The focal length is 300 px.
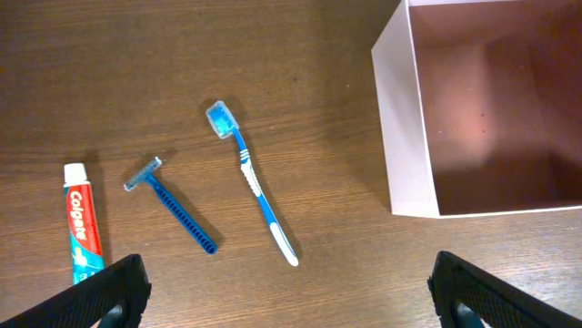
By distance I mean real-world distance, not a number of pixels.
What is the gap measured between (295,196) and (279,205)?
0.063 feet

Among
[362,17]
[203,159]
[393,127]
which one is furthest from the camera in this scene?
[362,17]

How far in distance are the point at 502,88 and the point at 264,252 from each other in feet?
1.089

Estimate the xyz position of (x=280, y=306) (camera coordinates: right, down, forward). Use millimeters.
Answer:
(-12, 145, 301)

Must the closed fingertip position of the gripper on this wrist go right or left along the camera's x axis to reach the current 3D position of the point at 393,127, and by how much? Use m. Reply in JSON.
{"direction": "right", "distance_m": 0.102}

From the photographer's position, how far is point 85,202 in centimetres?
29.2

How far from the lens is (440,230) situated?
0.319m

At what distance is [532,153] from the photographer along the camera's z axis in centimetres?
33.3

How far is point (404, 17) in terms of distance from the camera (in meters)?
0.256

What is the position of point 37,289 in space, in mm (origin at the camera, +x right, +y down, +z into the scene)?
(-256, 125, 294)

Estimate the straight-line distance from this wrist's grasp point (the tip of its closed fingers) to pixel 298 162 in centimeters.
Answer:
23.0

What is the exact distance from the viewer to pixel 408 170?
266 mm

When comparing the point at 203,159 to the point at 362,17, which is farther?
the point at 362,17

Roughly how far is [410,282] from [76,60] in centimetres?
44.0

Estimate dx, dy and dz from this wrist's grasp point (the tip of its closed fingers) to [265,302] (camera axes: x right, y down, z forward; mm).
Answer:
(-26, 108, 206)

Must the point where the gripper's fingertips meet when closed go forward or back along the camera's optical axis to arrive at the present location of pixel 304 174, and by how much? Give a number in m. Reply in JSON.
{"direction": "forward", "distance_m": 0.226}

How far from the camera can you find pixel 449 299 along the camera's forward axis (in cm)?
8.6

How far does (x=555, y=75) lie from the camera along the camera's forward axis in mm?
320

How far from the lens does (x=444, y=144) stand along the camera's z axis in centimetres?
33.1

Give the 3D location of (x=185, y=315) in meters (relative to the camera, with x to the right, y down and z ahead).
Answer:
(-0.107, 0.152, 0.296)

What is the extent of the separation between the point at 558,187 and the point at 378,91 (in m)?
0.226

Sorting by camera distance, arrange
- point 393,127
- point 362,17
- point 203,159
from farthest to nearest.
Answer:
point 362,17
point 203,159
point 393,127

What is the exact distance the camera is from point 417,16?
0.929 ft

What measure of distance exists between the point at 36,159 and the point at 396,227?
1.282 feet

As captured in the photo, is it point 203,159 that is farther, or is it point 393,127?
point 203,159

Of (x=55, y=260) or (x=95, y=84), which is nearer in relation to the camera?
(x=55, y=260)

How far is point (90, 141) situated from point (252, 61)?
0.197 meters
